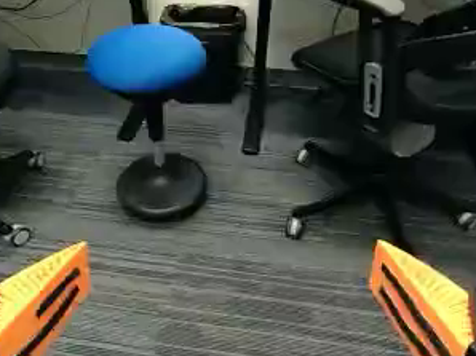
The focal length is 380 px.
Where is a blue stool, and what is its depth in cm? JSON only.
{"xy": [144, 63], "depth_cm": 94.8}
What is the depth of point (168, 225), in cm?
130.8
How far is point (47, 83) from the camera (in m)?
2.022
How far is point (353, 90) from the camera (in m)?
0.986
